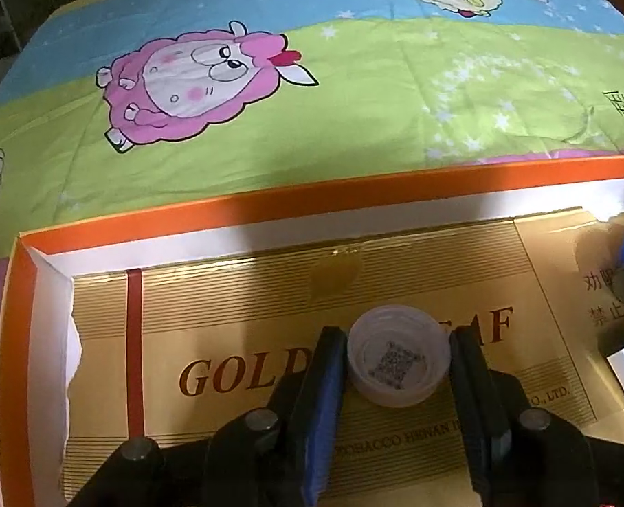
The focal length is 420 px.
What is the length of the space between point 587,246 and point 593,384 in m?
0.059

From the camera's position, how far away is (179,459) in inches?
3.10

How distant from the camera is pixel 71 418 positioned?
0.124 meters

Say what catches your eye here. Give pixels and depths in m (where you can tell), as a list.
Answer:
- cartoon sheep cloth (337,80): 0.203 m
- orange-rimmed shallow box (282,197): 0.129 m
- clear plastic bottle cap (398,355)

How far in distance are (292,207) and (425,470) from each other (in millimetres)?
90

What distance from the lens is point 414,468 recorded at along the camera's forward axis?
110mm

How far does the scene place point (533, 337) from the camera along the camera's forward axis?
12.8 centimetres

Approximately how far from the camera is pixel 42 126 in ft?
0.676

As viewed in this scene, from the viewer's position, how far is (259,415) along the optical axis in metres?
0.086

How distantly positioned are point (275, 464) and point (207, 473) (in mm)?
14

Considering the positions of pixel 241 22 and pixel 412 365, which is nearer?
pixel 412 365

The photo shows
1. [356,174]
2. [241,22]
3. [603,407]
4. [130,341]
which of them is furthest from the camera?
[241,22]

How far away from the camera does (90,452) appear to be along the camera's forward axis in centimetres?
11.8

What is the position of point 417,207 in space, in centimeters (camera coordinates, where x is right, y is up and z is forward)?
(3.6, 1.6, 14.0)

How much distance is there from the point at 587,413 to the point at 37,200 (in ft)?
0.821

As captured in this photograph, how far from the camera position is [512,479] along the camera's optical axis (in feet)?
0.215

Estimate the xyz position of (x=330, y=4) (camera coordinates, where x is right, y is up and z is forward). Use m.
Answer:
(0.006, 0.164, 0.246)

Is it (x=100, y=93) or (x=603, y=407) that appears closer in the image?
(x=603, y=407)
